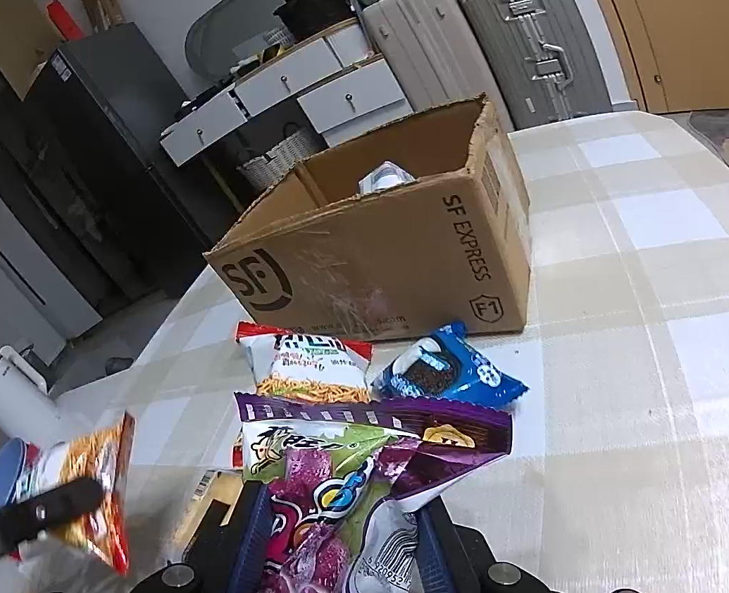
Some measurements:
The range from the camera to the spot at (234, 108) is 5.3 feet.
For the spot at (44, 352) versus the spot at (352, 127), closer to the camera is the spot at (352, 127).
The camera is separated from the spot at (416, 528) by 0.3 feet.
